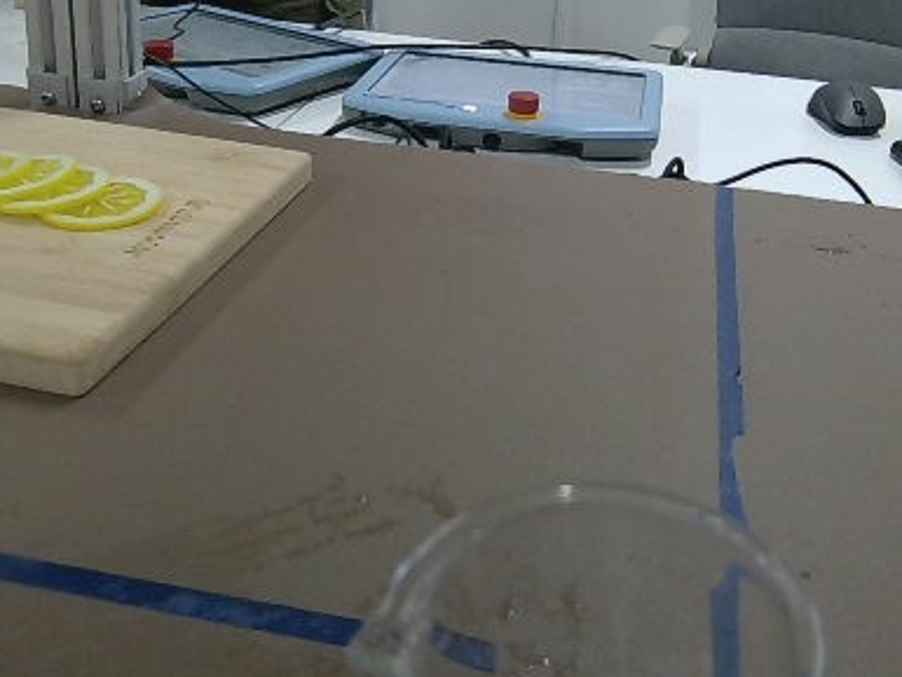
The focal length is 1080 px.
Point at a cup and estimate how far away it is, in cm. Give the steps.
Pixel: (582, 628)
Endpoints: (359, 630), (821, 630)
Span in pixels = 821 - 359 = 462 px
True span ≈ 13.1 cm
Distance from the camera = focal length × true span / span in pixels = 1080 × 13.1 / 462 = 30.6 cm
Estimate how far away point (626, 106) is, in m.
1.04
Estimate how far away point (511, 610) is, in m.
0.31
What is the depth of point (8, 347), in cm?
39.7
